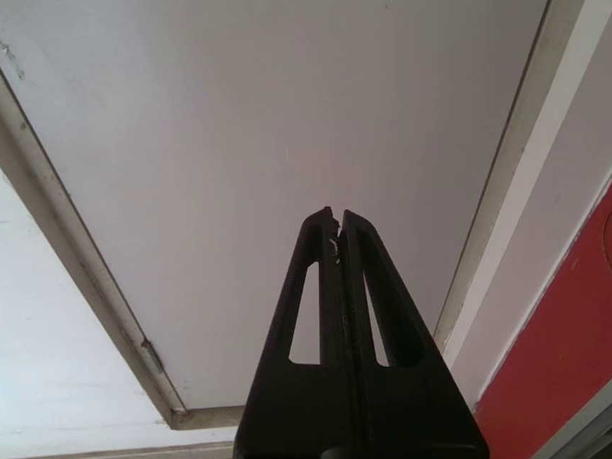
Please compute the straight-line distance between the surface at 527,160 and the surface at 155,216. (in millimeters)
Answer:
453
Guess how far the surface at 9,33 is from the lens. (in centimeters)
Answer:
41.0
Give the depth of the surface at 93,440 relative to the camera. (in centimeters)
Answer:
101.8
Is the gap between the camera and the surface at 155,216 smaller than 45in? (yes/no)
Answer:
Yes
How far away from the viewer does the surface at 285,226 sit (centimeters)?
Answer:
61.5
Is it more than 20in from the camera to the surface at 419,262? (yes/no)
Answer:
Yes
